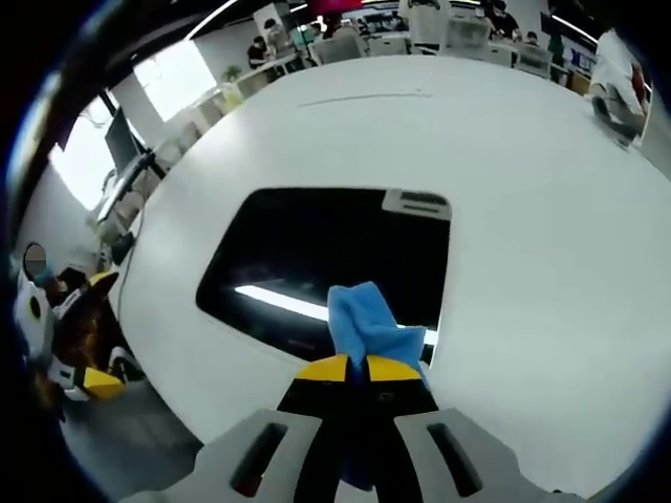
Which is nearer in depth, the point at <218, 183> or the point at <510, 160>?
That's the point at <510, 160>.

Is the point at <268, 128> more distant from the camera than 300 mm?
Yes.

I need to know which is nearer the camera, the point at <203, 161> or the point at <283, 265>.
The point at <283, 265> is closer.

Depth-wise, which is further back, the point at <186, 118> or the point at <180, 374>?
It's the point at <186, 118>.

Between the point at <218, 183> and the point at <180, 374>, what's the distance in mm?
approx 298 mm

